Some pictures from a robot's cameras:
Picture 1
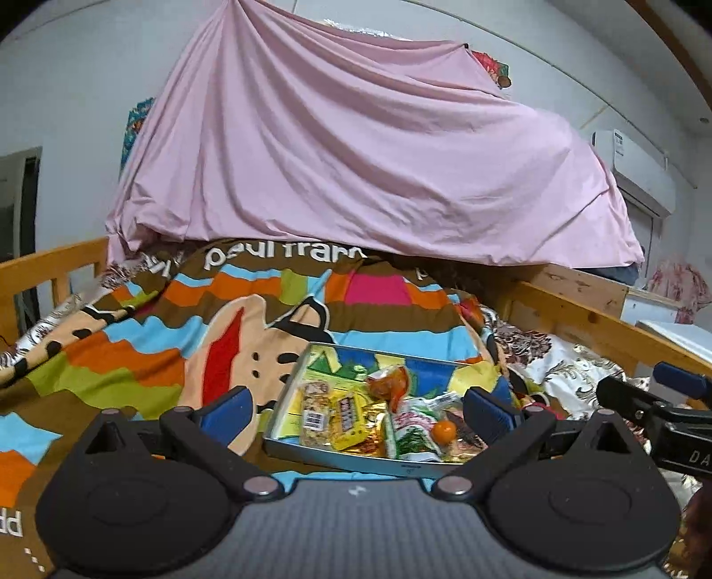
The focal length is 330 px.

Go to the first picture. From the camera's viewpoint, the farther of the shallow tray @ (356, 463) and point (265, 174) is point (265, 174).
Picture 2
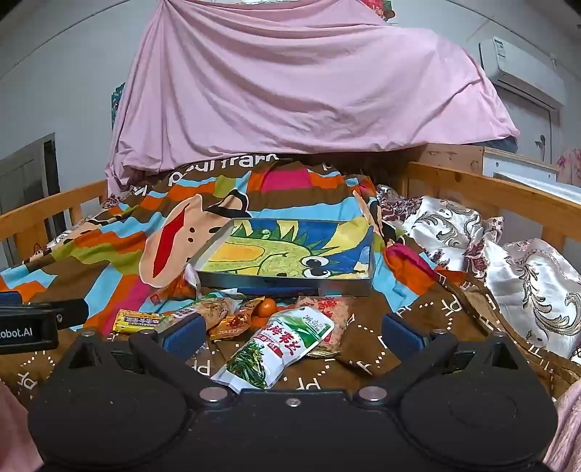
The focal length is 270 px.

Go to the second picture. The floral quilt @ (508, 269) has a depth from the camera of 0.290 m.
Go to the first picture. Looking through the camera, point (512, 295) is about 0.851 m away.
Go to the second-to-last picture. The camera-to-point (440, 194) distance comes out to 0.745 m.
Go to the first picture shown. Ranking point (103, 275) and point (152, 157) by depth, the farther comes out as point (152, 157).
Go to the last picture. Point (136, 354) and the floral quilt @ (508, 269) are 0.413 m apart.
